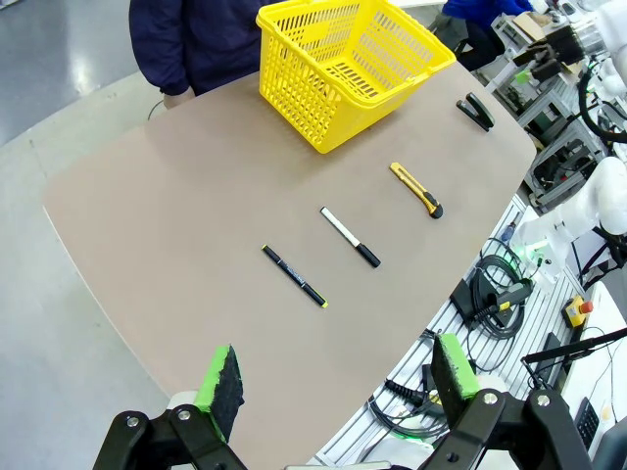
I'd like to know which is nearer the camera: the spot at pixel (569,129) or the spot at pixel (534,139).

the spot at pixel (569,129)

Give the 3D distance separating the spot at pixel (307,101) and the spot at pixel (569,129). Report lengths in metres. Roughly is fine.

The distance is about 2.04 m.

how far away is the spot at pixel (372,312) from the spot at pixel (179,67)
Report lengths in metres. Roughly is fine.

Best guess: 0.68 m.

